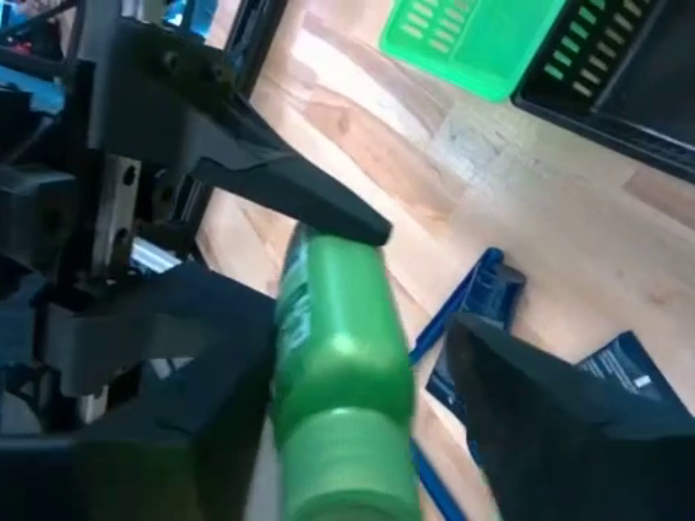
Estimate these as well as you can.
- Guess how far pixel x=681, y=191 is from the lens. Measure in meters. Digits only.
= 0.228
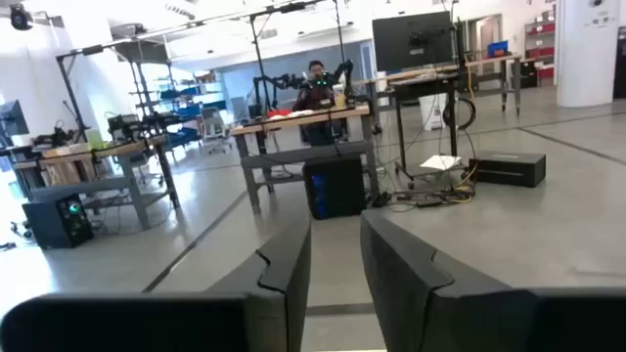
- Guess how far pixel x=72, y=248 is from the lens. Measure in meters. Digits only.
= 3.004
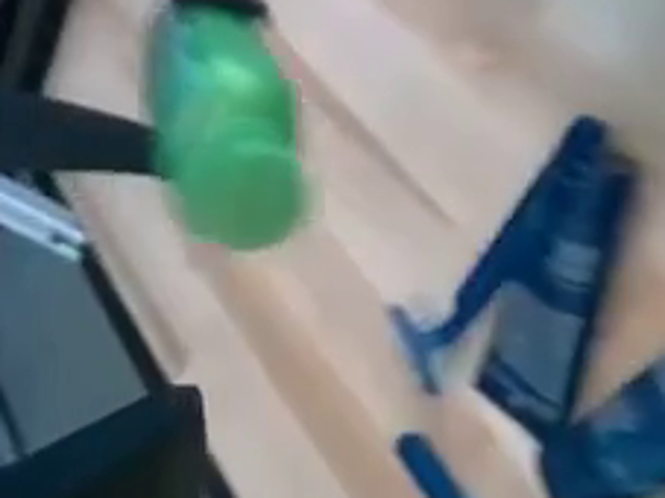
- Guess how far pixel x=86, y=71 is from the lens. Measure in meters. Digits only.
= 0.600
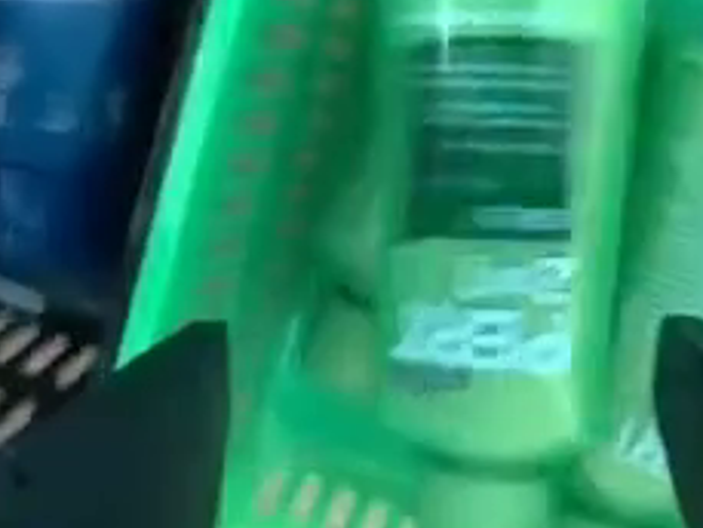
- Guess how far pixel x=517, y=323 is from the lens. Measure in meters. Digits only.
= 0.162
